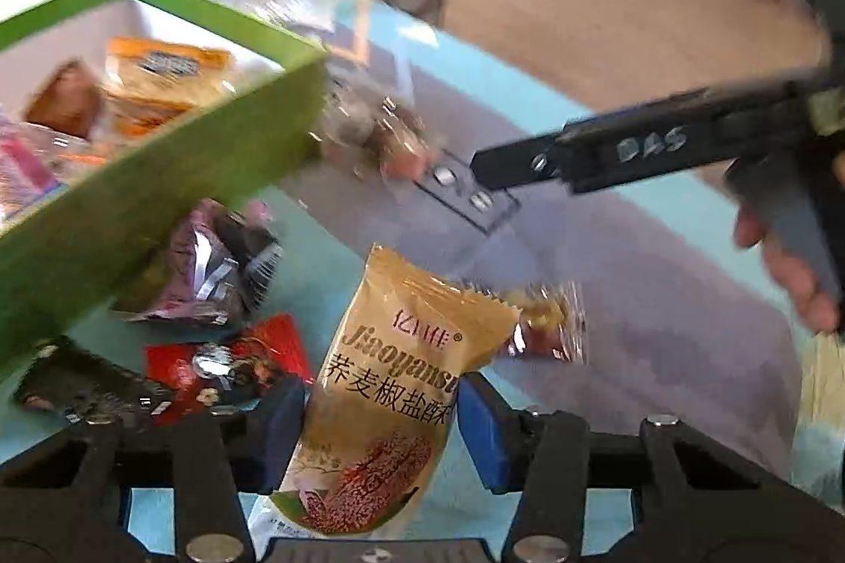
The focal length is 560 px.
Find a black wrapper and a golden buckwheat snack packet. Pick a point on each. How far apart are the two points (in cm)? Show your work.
Black wrapper: pixel (86, 391), depth ~ 19.2 cm
Golden buckwheat snack packet: pixel (388, 398), depth ~ 12.9 cm
Difference in the image plane ~ 11.6 cm
Depth difference = 19.2 - 12.9 = 6.3 cm
Distance = sqrt(difference in the image plane**2 + depth difference**2) = sqrt(11.6**2 + 6.3**2) = 13.2 cm
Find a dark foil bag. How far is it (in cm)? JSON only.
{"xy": [220, 264], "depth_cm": 21.6}
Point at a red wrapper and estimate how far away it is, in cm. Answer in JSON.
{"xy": [228, 361], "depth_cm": 20.9}
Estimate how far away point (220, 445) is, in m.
0.09
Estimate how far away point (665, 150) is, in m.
0.16
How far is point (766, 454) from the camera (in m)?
0.21
